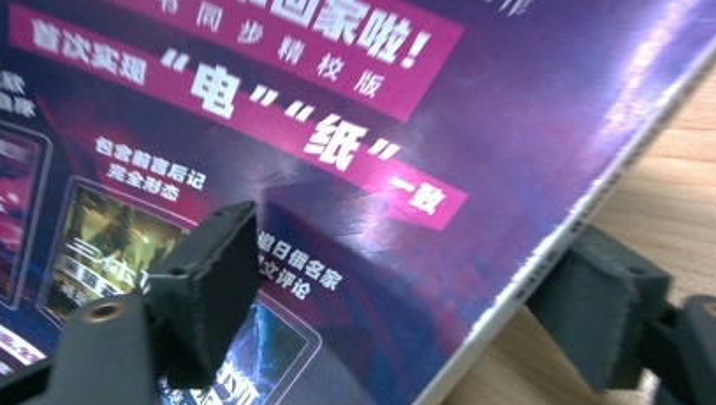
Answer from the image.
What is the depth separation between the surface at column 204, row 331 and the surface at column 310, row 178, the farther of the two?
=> 3.9 cm
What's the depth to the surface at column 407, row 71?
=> 10.2 cm
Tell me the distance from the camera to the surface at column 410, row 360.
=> 8.1 cm
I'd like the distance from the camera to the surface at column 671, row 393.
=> 6.2 cm
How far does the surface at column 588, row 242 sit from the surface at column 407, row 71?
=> 6.0 cm
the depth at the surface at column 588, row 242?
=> 7.5 cm
